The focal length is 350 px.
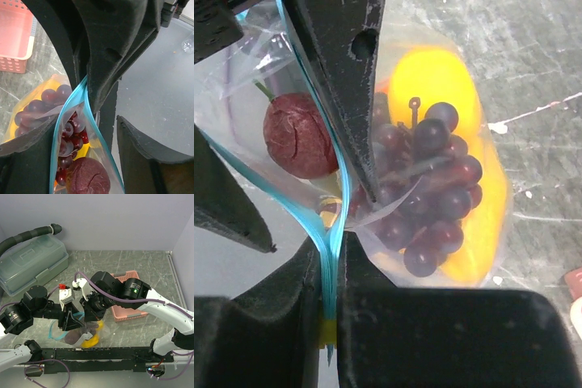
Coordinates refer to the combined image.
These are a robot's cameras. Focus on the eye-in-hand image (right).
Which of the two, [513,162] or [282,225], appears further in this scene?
[282,225]

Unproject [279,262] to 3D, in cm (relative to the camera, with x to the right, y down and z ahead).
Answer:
(-15.8, 9.9, 49.7)

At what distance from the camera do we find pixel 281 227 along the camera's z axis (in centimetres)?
48.5

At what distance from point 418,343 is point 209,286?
598mm

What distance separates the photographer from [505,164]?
40.7 cm

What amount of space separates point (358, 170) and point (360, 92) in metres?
0.039

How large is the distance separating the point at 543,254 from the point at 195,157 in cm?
39.1

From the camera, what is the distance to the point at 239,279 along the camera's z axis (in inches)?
20.46

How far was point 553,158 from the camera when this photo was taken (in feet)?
1.296

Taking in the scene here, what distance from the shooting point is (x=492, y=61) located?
0.394m

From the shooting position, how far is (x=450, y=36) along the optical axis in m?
0.400

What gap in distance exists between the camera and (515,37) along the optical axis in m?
0.386

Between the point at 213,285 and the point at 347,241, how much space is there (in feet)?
1.658

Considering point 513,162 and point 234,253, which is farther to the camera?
point 234,253

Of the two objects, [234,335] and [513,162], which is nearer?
[234,335]

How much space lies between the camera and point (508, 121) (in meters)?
0.400

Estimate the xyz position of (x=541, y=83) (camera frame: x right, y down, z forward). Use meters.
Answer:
(0.161, -0.116, 0.387)

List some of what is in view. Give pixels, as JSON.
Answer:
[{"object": "reddish-purple round fruit", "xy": [298, 136]}, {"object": "teal zipper", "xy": [328, 295]}]
